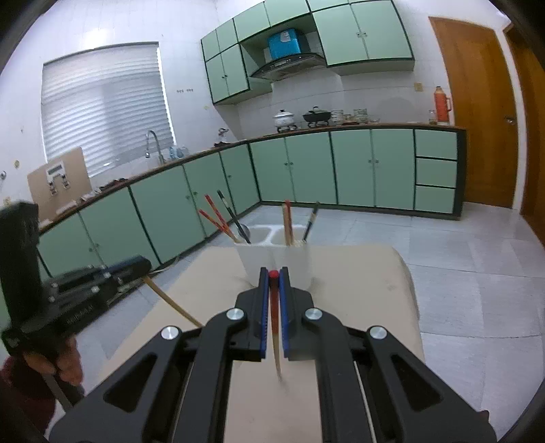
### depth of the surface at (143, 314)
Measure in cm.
Looks like 108.9 centimeters.

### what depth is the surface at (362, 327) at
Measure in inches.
12.0 inches.

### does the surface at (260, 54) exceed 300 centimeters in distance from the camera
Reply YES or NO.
NO

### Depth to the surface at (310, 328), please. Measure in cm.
7.7 centimeters.

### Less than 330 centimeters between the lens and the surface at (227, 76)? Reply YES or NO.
YES

